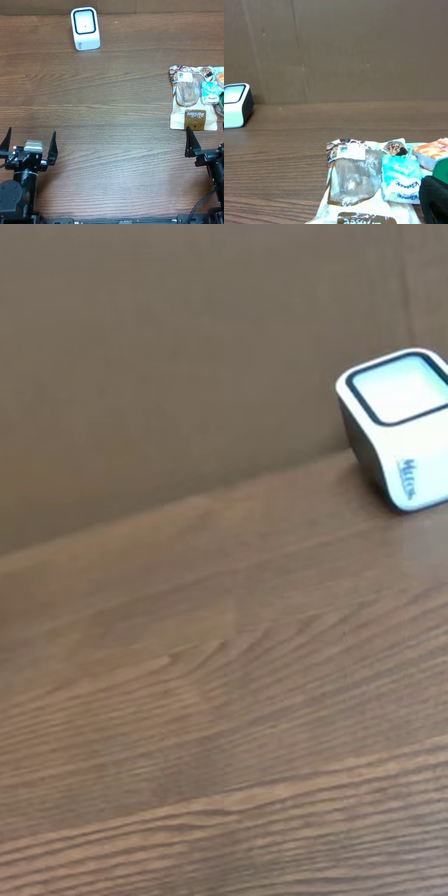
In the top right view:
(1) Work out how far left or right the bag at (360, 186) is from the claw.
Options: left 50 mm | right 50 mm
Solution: right 50 mm
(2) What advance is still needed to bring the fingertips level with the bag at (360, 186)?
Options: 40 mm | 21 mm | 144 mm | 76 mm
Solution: 144 mm
